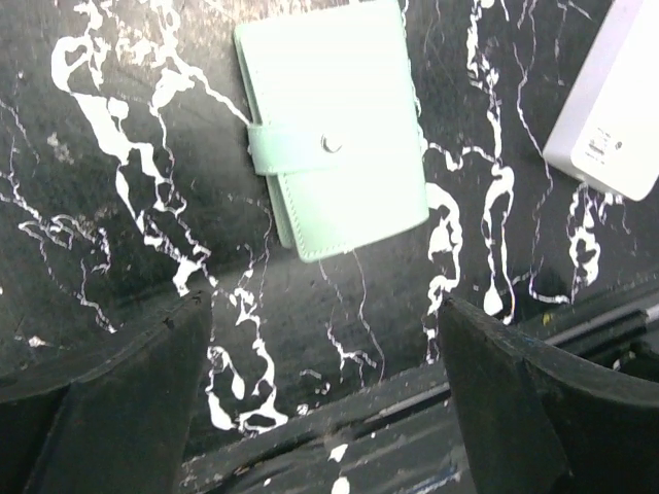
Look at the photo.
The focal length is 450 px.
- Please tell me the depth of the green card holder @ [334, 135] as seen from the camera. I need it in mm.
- about 196 mm
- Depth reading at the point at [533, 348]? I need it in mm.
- about 96 mm
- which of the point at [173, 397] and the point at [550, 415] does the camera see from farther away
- the point at [173, 397]
